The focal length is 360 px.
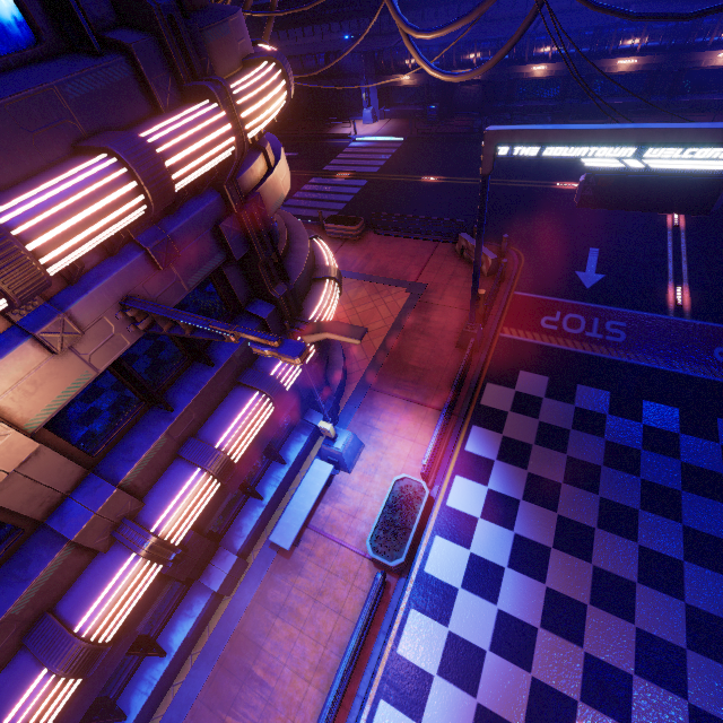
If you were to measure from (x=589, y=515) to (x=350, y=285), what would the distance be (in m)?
12.7

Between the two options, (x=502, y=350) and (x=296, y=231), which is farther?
(x=502, y=350)

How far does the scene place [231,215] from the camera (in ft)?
21.4

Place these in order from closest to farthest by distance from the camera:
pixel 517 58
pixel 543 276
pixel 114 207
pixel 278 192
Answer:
pixel 114 207
pixel 278 192
pixel 543 276
pixel 517 58

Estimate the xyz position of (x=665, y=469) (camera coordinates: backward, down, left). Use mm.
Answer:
(-9969, 2975, -8396)

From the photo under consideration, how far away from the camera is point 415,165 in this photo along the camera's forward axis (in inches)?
989

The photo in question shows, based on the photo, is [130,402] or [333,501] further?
[333,501]

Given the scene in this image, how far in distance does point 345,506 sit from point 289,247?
7.46 m

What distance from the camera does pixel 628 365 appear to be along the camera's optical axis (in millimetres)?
12250

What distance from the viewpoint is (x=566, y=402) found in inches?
462

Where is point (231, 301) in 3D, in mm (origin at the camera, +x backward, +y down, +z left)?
(-7910, -1322, 2855)

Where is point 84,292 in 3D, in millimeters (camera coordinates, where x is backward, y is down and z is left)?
(-4875, -937, 3740)

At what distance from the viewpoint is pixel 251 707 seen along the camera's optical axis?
801 cm

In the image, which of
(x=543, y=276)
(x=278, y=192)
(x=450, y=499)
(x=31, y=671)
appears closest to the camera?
(x=31, y=671)

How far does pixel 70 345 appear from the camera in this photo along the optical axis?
4.77 meters

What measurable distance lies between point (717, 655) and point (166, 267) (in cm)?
1306

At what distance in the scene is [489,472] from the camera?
1068cm

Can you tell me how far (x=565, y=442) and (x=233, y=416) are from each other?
9544 millimetres

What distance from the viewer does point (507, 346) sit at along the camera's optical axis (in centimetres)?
1361

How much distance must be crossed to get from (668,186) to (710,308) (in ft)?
28.4

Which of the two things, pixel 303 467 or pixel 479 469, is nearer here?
pixel 479 469

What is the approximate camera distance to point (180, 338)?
6910 millimetres

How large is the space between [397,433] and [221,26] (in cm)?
1033
